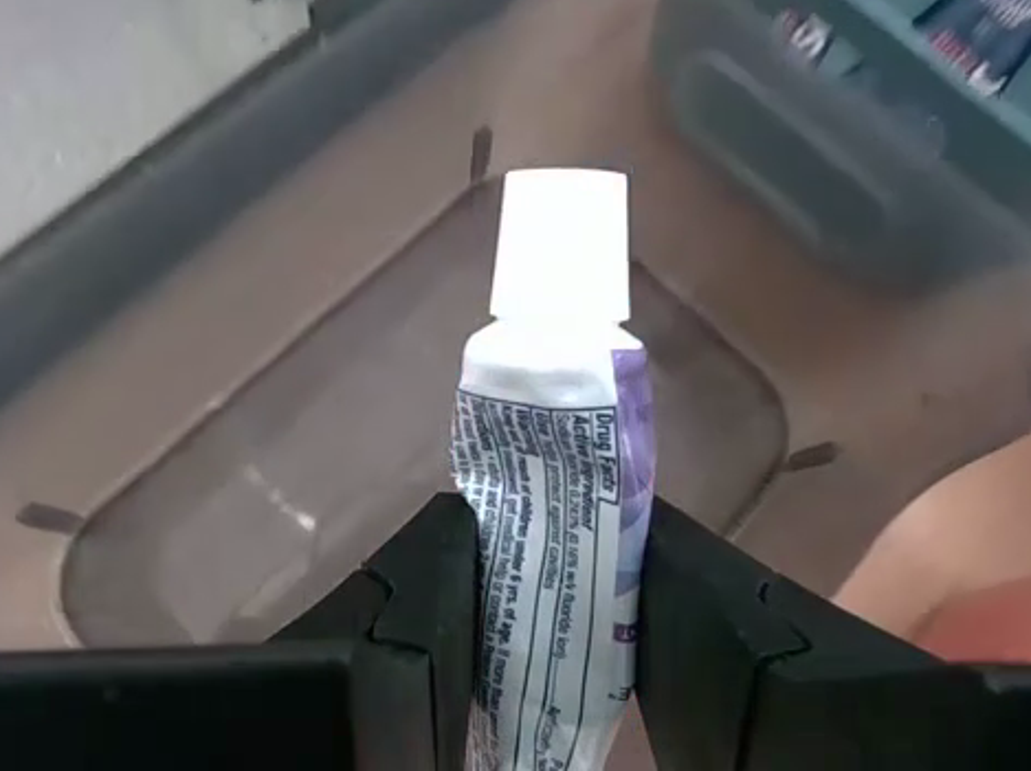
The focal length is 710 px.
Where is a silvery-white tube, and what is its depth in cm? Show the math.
Location: (552, 416)
Endpoints: (453, 470), (653, 470)
Apparent size = 653 - 453 = 200 px
True size ≈ 2.6 cm
Distance = focal length * true size / apparent size = 710 * 2.6 / 200 = 9.2 cm
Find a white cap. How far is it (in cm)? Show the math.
Location: (563, 236)
Endpoints: (497, 246), (627, 246)
Apparent size = 627 - 497 = 130 px
True size ≈ 1.7 cm
Distance = focal length * true size / apparent size = 710 * 1.7 / 130 = 9.3 cm
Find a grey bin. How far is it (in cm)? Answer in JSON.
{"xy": [935, 181], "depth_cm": 14.4}
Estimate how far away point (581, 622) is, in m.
0.084
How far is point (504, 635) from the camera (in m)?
0.086
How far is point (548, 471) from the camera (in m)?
0.085
